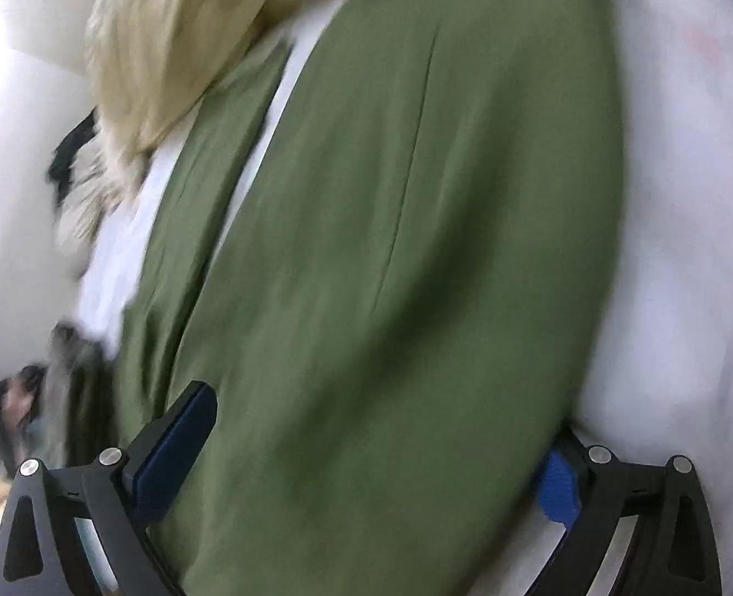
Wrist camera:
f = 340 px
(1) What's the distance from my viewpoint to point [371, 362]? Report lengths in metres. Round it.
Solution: Around 0.13 m.
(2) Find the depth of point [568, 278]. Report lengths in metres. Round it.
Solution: It's about 0.09 m away.
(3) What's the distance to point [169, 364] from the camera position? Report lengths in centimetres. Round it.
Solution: 25 cm.
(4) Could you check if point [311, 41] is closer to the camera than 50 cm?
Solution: Yes.
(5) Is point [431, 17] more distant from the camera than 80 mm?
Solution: Yes.
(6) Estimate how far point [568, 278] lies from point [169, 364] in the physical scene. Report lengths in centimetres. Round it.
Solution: Approximately 28 cm.
